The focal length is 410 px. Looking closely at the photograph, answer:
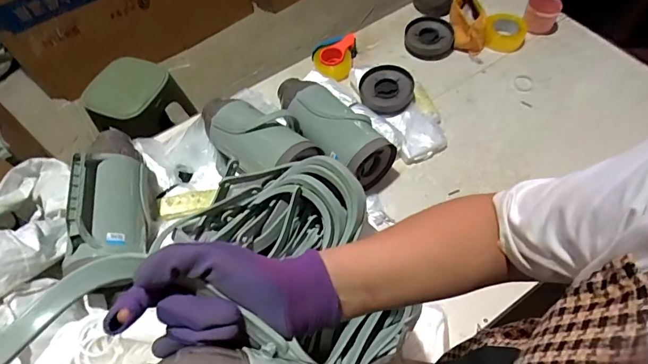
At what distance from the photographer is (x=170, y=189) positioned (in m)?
1.126

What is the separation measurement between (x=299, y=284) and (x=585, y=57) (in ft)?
4.344

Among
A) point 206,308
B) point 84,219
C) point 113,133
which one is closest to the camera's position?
point 206,308

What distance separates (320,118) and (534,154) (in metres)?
0.665

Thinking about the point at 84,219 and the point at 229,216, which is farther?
the point at 84,219

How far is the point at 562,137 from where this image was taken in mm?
1264

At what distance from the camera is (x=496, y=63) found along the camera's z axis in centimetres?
128.0

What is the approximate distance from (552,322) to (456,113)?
99.6 cm

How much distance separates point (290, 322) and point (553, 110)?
4.045 feet

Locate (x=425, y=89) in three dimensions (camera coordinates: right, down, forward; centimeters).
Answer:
(31.3, -28.6, 126.1)

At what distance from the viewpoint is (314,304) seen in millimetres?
319

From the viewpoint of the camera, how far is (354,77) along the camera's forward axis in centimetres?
131.8

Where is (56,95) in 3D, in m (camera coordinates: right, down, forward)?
(-1.533, -0.494, 2.335)

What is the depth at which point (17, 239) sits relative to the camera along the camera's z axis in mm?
842

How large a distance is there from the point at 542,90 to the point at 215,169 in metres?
0.992

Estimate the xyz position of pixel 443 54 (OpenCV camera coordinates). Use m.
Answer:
(0.384, -0.409, 1.308)

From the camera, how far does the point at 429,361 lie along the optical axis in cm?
88.4

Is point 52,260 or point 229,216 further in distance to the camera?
point 52,260

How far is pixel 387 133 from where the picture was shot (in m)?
1.155

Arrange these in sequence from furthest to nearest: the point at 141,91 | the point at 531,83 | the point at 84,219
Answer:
the point at 141,91 > the point at 531,83 > the point at 84,219

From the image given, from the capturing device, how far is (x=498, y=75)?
1266 millimetres

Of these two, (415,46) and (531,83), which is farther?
(415,46)

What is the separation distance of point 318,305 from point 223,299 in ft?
0.242
